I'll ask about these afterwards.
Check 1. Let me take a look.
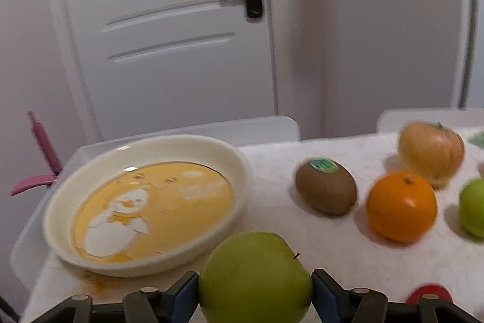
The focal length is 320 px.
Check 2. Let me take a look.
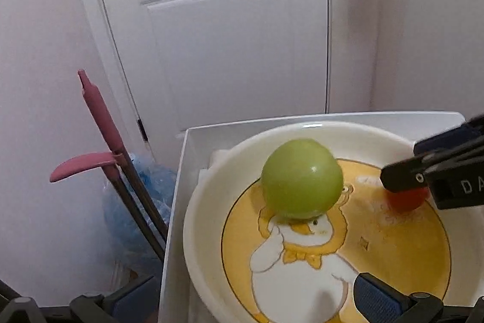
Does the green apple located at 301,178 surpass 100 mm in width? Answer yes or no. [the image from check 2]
no
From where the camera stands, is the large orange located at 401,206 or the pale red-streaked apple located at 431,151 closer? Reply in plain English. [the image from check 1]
Of the large orange located at 401,206 and the pale red-streaked apple located at 431,151, the camera is closer to the large orange.
